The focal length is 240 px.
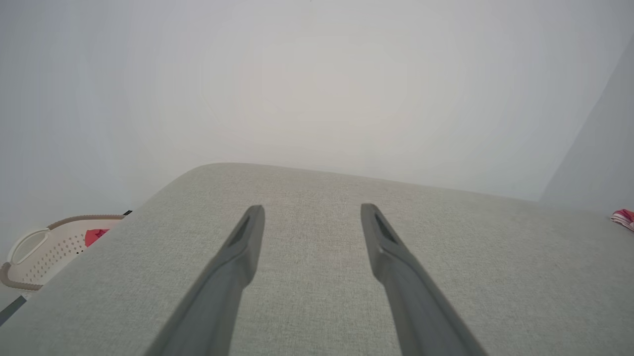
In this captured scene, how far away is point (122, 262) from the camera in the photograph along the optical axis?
271 mm

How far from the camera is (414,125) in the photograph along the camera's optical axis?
2.130 feet

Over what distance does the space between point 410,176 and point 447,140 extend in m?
0.14

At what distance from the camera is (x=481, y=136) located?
65.4cm

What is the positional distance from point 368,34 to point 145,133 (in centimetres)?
66.3

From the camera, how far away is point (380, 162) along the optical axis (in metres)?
0.70

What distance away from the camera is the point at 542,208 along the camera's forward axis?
0.40 metres

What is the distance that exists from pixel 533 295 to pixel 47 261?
94.8 centimetres

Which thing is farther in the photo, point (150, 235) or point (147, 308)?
point (150, 235)

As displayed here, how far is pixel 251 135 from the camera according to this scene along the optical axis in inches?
26.94

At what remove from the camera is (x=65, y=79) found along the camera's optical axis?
1.938 feet

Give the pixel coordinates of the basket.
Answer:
(40, 252)

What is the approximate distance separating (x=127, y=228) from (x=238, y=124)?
407 millimetres

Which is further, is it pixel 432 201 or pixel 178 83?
pixel 178 83

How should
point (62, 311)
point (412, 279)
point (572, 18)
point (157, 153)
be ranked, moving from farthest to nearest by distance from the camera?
point (157, 153) → point (572, 18) → point (62, 311) → point (412, 279)

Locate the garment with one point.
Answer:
[624, 218]

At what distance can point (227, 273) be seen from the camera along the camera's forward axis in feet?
0.24

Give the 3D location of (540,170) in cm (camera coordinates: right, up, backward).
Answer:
(65.7, -0.2, -69.1)

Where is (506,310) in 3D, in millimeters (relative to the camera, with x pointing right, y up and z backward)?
(196, -144, -240)
